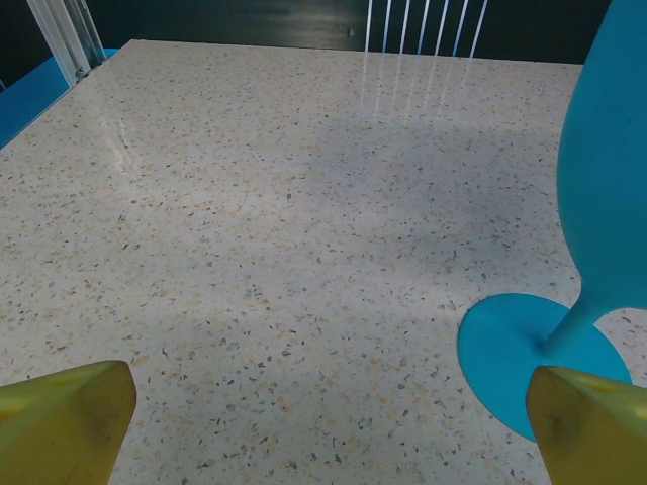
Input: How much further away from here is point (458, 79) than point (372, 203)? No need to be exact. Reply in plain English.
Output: 13 centimeters.
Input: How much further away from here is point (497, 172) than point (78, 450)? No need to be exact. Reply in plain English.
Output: 20 centimeters.
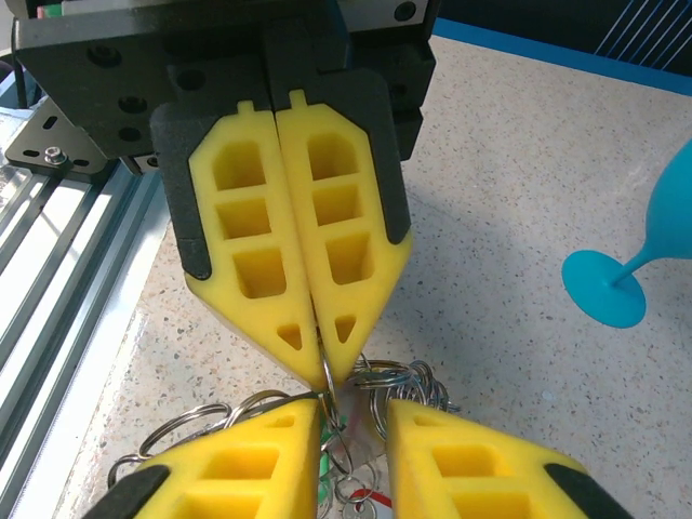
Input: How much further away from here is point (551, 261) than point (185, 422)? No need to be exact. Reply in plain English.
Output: 13 centimeters.
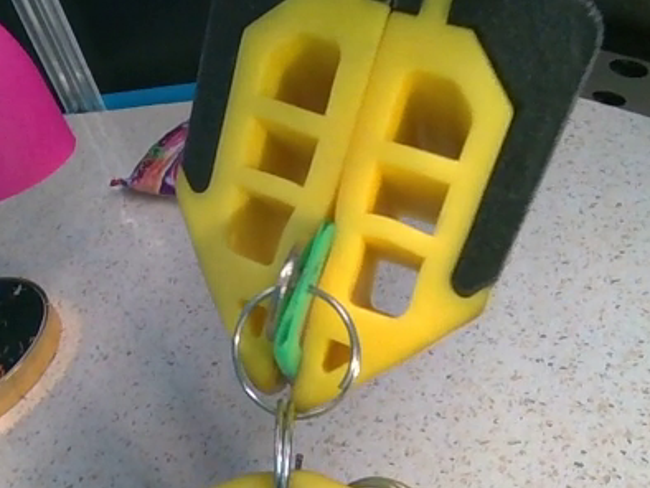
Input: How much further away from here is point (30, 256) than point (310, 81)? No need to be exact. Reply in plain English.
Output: 45 centimeters.
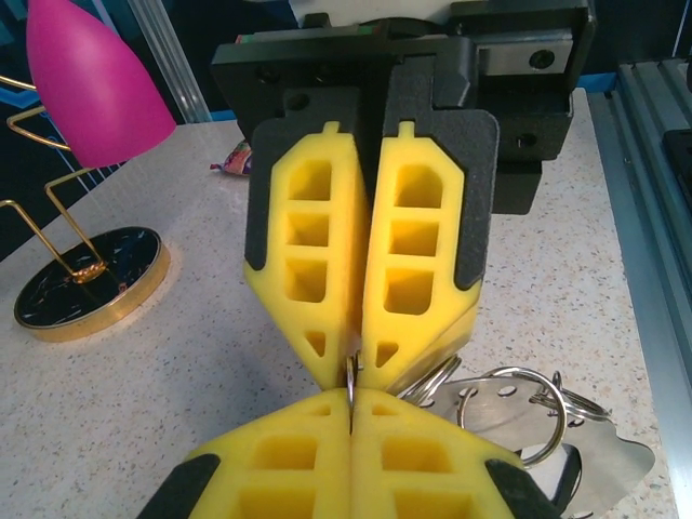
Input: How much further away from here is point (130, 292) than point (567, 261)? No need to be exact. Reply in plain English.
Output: 7 centimeters.
